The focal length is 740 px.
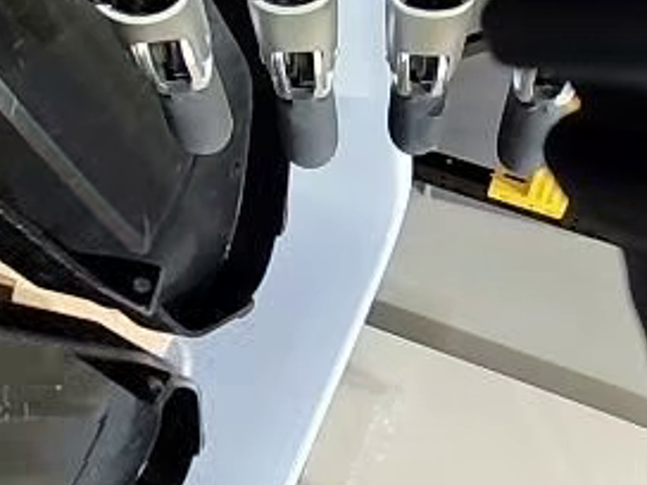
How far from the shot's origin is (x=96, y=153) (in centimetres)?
31.1

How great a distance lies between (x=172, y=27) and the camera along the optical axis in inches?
5.70

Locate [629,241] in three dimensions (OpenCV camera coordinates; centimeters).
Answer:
(3.0, 0.0, 7.2)

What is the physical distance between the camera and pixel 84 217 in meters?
0.309

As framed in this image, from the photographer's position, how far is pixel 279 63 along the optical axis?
0.543ft

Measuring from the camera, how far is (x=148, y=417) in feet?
1.300

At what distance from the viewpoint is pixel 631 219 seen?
0.070 m

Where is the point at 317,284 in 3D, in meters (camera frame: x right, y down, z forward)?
(-0.004, 0.027, 0.461)

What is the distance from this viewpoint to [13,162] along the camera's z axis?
0.268 meters

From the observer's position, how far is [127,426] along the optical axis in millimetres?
383

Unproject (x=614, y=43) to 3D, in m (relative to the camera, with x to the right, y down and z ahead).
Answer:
(0.024, -0.016, 0.064)

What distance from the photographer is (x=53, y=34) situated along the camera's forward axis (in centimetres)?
27.5
